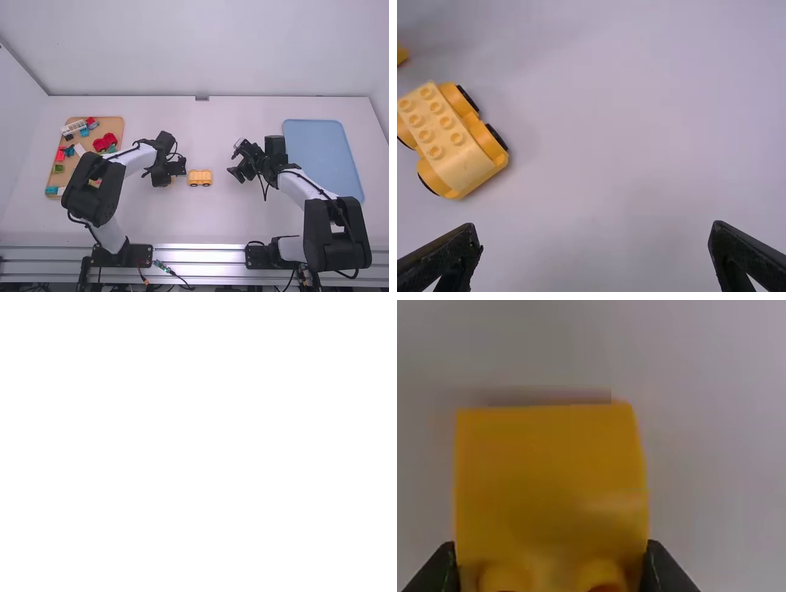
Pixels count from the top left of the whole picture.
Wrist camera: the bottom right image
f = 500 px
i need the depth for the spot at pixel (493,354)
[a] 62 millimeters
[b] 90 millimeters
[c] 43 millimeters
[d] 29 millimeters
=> [b] 90 millimeters
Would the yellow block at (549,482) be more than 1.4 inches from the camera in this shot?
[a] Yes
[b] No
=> [a] Yes
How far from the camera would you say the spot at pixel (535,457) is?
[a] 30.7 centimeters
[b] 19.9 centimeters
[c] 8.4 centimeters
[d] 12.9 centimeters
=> [c] 8.4 centimeters
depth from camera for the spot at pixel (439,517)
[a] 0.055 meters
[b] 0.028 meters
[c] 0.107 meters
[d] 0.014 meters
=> [c] 0.107 meters
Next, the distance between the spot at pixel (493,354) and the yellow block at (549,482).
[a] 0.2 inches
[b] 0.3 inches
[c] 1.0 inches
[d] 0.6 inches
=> [c] 1.0 inches
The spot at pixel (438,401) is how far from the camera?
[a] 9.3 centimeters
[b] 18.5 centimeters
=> [a] 9.3 centimeters
